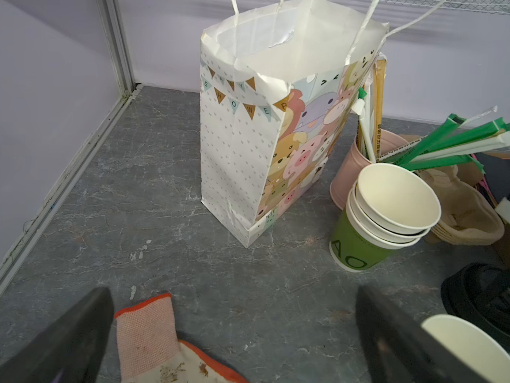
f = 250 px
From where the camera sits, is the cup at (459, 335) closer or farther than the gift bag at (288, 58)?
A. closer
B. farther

A. closer

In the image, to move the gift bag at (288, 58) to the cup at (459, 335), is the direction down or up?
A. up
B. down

B. down

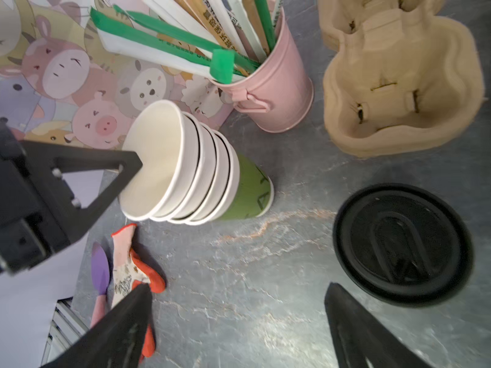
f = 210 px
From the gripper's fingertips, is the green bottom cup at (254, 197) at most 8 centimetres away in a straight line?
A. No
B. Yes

A. No

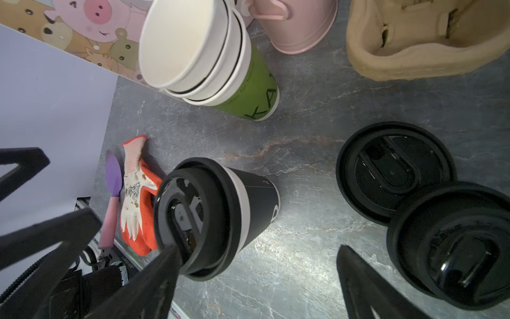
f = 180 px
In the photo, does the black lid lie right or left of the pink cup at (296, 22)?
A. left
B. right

B. right

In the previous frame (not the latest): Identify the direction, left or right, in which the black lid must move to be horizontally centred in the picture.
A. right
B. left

B. left

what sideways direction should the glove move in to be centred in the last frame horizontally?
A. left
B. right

B. right

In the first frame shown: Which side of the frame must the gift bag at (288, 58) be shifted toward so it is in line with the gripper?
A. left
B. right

A. left

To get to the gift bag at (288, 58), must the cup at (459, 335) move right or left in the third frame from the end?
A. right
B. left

B. left

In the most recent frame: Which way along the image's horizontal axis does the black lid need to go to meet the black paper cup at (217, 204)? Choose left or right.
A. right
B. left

B. left

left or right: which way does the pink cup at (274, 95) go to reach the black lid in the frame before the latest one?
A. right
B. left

A. right

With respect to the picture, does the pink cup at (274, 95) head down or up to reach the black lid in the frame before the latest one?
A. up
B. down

B. down

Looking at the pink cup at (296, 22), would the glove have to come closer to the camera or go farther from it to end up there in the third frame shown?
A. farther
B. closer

B. closer

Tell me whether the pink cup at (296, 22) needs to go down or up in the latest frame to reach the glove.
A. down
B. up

A. down

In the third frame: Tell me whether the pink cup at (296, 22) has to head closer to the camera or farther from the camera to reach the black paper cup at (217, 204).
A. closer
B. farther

A. closer

